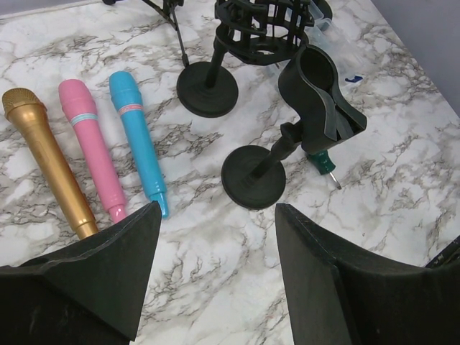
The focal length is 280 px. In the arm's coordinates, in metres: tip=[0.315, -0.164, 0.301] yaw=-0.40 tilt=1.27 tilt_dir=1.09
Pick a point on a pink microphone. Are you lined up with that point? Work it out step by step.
Pink microphone: pixel (79, 106)
Where the gripper would land if lowered vertically: (180, 260)
Gap right in the image ≈ -0.158 m
Gap up in the image ≈ 0.202 m
Image right, in the arm's axes = (cos(yaw), sin(yaw)) = (cos(-0.40), sin(-0.40)) = (0.921, -0.389)
Image up, in the arm's axes = (-sin(yaw), cos(yaw)) = (0.389, 0.921)
Move = gap right × image right + gap up × image up = -0.158 × (0.921, -0.389) + 0.202 × (0.389, 0.921) = (-0.067, 0.248) m
New position = tip + move = (0.315, -0.164) + (-0.067, 0.248) = (0.248, 0.084) m
Length of the move = √((-0.067)² + 0.248²) = 0.257 m
Lined up (within 0.02 m)? 0.257 ≥ 0.02, so no
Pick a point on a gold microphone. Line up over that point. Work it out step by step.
Gold microphone: pixel (24, 111)
Where the gripper would land if lowered vertically: (180, 260)
Gap right in the image ≈ -0.223 m
Gap up in the image ≈ 0.184 m
Image right, in the arm's axes = (cos(yaw), sin(yaw)) = (cos(-0.40), sin(-0.40)) = (0.921, -0.389)
Image up, in the arm's axes = (-sin(yaw), cos(yaw)) = (0.389, 0.921)
Move = gap right × image right + gap up × image up = -0.223 × (0.921, -0.389) + 0.184 × (0.389, 0.921) = (-0.134, 0.256) m
New position = tip + move = (0.315, -0.164) + (-0.134, 0.256) = (0.181, 0.092) m
Length of the move = √((-0.134)² + 0.256²) = 0.289 m
Lined up already (within 0.02 m)? 0.289 ≥ 0.02, so no
